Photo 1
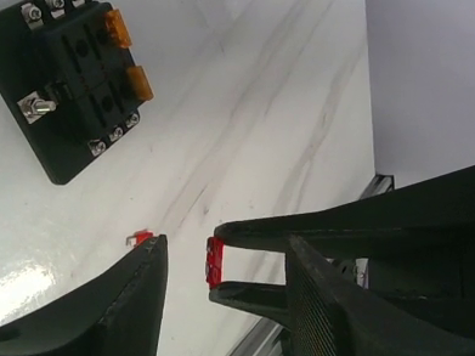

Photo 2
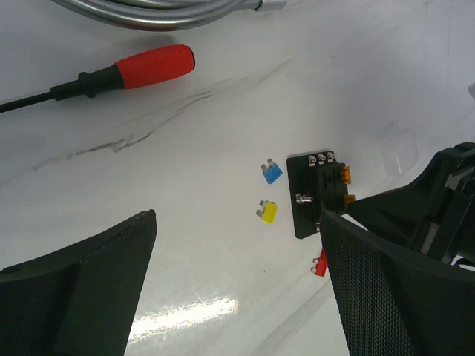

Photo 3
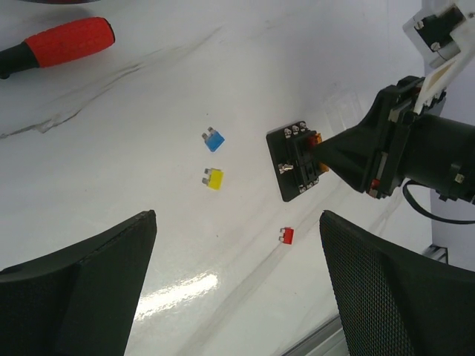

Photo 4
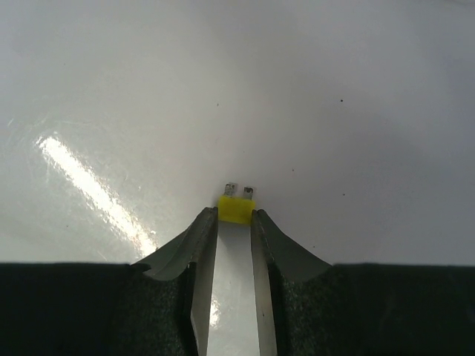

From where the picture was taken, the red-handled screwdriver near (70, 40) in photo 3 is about 19cm away.
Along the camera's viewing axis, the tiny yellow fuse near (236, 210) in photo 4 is 15cm out.
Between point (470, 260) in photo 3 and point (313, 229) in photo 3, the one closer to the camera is point (313, 229) in photo 3.
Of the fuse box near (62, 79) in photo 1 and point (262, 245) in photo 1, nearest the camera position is point (262, 245) in photo 1.
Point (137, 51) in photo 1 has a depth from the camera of 29cm.
